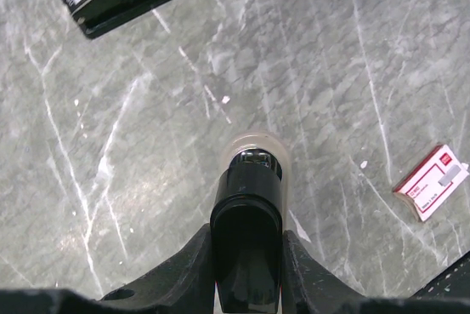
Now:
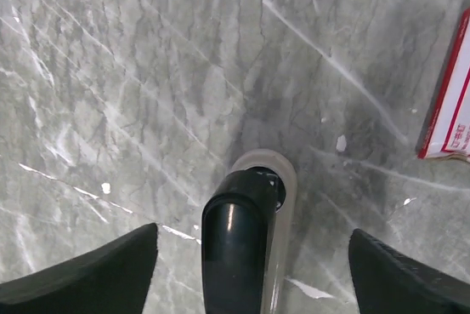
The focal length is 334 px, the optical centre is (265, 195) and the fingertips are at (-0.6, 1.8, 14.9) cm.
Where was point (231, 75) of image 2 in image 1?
[336, 99]
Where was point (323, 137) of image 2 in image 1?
[358, 156]
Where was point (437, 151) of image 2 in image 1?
[403, 192]
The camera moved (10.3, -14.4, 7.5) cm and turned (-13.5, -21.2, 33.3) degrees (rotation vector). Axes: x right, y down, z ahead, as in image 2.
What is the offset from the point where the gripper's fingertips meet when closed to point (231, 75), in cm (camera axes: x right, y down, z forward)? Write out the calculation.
In image 1: (336, 99)
Lens distortion: small
Without the rotation = (336, 99) rotated by (13.5, 21.2, -33.3) degrees = (380, -82)
Shift in y = -82 − 75 = -157 px
Pixels from centre = -82 − 195 = -277 px
Depth = (focal length × move down − pixels from centre × move ahead) / shift = (334 × (-14.4) − (-277) × 7.5) / (-157) = (-4809.6 − (-2077.5)) / (-157) = -2732.1 / (-157) = 17.4 cm
Right of the camera = (x − centre x) × depth / focal length = (231 − 265) × 17.4 / 334 = -1.8 cm
Down from the camera = (y − centre y) × depth / focal length = (75 − 195) × 17.4 / 334 = -6.3 cm
From the fingertips = (right, down, depth) − fingertips = (-1.8, -6.3, 17.4) − (-0.6, 1.8, 14.9) = (-1.2, -8.1, 2.5) cm
Between the fingers? no
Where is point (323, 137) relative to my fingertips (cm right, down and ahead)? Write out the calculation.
In image 1: (358, 156)
Lens distortion: small
Without the rotation = (358, 156) rotated by (13.5, 21.2, -33.3) degrees = (445, -39)
Shift in y = -39 − 137 = -176 px
Pixels from centre = -39 − 195 = -234 px
Depth = (focal length × move down − pixels from centre × move ahead) / shift = (334 × (-14.4) − (-234) × 7.5) / (-176) = (-4809.6 − (-1755)) / (-176) = -3054.6 / (-176) = 17.4 cm
Right of the camera = (x − centre x) × depth / focal length = (323 − 265) × 17.4 / 334 = 3.0 cm
Down from the camera = (y − centre y) × depth / focal length = (137 − 195) × 17.4 / 334 = -3.0 cm
From the fingertips = (right, down, depth) − fingertips = (3.0, -3.0, 17.4) − (-0.6, 1.8, 14.9) = (3.6, -4.8, 2.5) cm
Between the fingers? no
